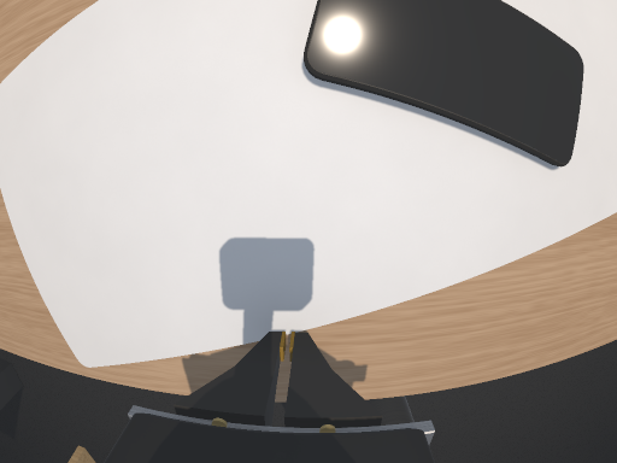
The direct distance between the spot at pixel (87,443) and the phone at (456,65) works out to 80.3 inches.
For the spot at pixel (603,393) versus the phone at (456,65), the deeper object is the spot at pixel (603,393).
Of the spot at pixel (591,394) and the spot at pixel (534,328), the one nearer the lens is the spot at pixel (534,328).
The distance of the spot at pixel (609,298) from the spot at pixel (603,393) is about 79.7 inches.
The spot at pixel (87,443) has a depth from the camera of 43.3 inches.
